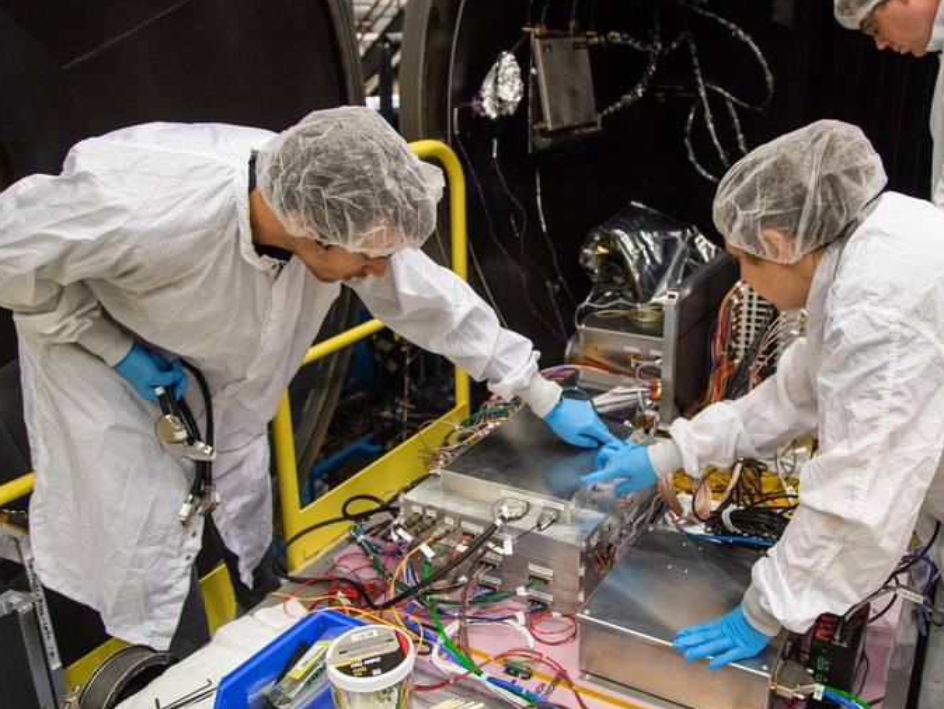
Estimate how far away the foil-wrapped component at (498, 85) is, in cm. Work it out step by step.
Opposite edges: (514, 54), (486, 117)
True size ≈ 17.5 cm
Size in the image = √((514 - 486)² + (117 - 54)²) = 69 px
Focal length ≈ 860 px
Depth = focal length · true size / size in the image = 860 · 17.5 / 69 = 218.1 cm
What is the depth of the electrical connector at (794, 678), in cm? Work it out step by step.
Opposite edges: (770, 686), (825, 686)
True size ≈ 6.9 cm
Size in the image = 825 - 770 = 55 px
Depth = focal length · true size / size in the image = 860 · 6.9 / 55 = 107.9 cm
